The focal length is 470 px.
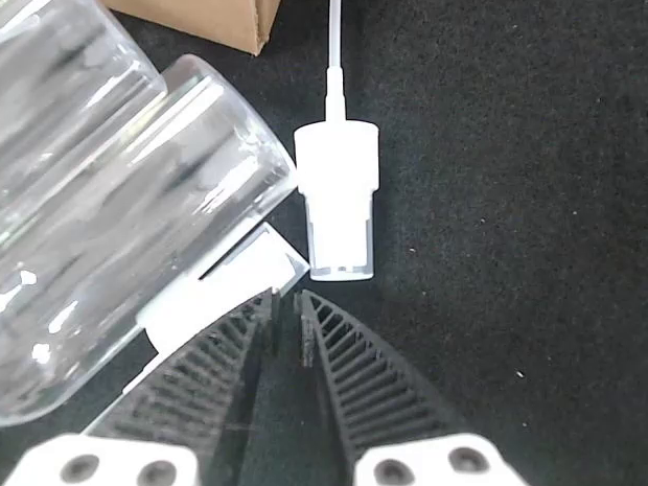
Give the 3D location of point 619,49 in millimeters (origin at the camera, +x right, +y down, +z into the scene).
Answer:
(92, -61, 149)

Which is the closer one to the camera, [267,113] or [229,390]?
[229,390]

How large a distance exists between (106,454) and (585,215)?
14.0 cm

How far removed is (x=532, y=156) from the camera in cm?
14.6

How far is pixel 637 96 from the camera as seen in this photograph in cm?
14.8

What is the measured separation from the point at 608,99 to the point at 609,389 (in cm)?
8.7

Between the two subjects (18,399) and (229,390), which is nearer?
(229,390)

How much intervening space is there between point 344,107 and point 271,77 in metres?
0.024

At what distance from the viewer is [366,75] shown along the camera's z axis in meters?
0.146

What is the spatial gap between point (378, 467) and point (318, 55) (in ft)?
0.383

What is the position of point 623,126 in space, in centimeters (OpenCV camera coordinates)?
(9.2, -3.6, 14.8)

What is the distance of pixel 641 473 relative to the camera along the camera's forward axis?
0.140 metres

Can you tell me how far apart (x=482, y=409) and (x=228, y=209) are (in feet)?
0.306

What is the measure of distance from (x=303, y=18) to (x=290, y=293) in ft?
0.278

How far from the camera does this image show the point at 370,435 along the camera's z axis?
85 millimetres

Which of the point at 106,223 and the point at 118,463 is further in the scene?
the point at 106,223

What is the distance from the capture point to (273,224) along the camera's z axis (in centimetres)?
14.1

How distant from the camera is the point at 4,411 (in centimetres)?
13.1

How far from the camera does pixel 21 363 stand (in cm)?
12.9

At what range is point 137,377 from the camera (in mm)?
136

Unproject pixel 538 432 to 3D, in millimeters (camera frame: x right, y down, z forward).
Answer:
(62, 55, 140)
